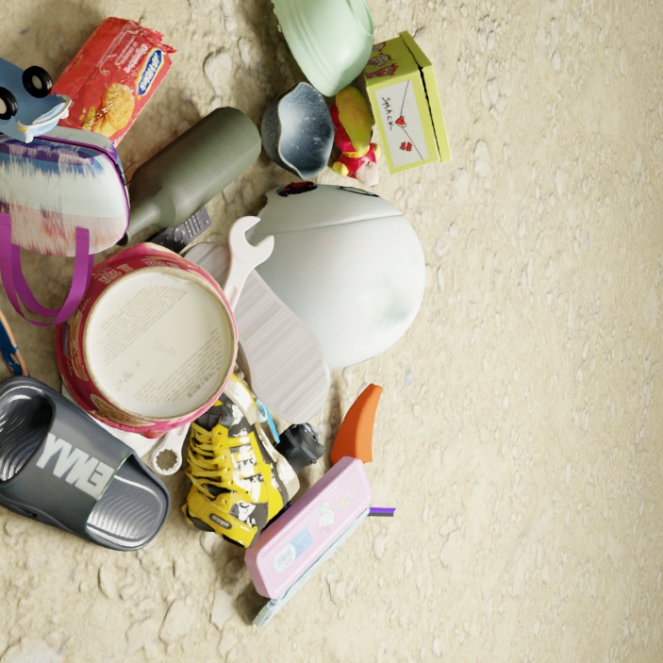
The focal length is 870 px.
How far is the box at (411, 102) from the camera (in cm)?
109.1
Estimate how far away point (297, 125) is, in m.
0.99
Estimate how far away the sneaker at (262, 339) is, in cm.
93.5
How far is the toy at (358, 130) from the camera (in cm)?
110.9
